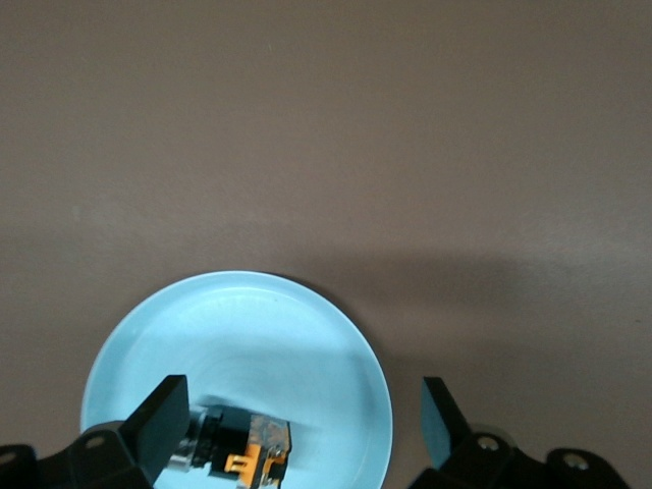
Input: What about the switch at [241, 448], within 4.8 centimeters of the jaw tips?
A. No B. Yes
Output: A. No
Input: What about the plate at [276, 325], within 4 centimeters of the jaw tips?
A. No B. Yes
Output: A. No
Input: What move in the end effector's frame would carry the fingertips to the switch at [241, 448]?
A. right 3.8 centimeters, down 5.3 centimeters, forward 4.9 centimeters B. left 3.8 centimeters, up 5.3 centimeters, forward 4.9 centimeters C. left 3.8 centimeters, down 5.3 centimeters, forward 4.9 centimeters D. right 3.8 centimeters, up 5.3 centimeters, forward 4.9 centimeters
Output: C. left 3.8 centimeters, down 5.3 centimeters, forward 4.9 centimeters
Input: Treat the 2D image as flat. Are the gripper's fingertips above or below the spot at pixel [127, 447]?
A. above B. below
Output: A. above
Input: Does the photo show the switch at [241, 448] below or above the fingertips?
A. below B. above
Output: A. below
